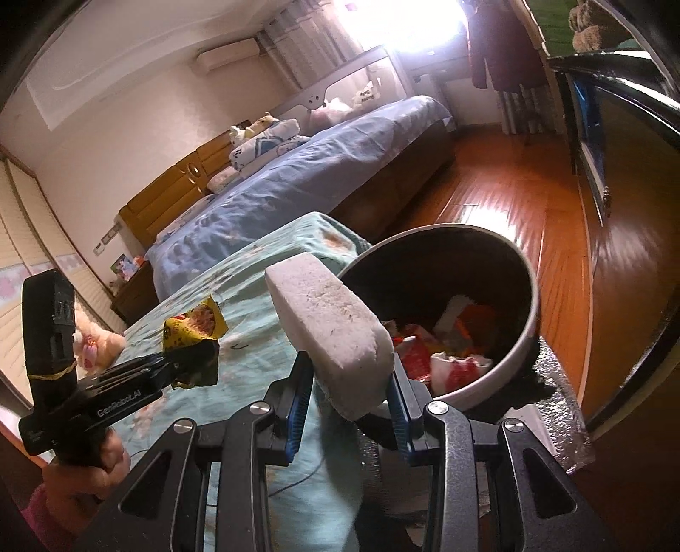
Operator: What is the distance between the camera and the trash bin located at (527, 339)? (in cm) Reply in plain English.
Robot: The distance from the camera to the trash bin located at (527, 339) is 13.6 centimetres.
Operator: I need the actual distance from pixel (315, 303) to the white foam block located at (335, 335), not the on-screen one. (in cm) Reply in plain English.
Robot: The vector from pixel (315, 303) to the white foam block located at (335, 335) has a length of 1.9 centimetres.
Operator: Depth ordering question: pixel (408, 232) in front of the white foam block located at (335, 335) relative to the camera? (yes/no)
Robot: no
Operator: please estimate depth for pixel (122, 263)
(in cm) Reply in plain English.
Robot: Looking through the camera, pixel (122, 263) is about 169.0 centimetres away.
